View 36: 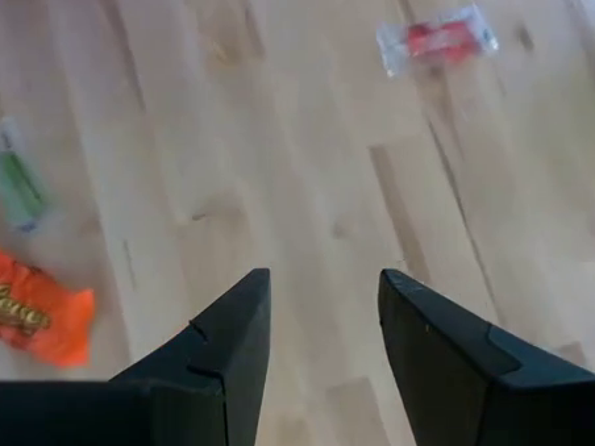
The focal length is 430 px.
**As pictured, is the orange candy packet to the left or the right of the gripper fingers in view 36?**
left

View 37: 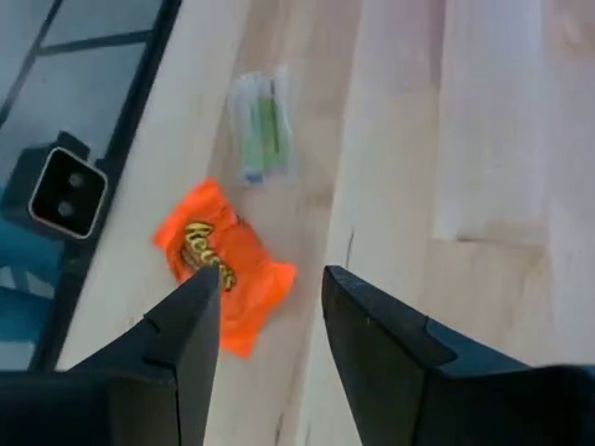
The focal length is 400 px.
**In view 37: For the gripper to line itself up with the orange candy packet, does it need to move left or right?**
left

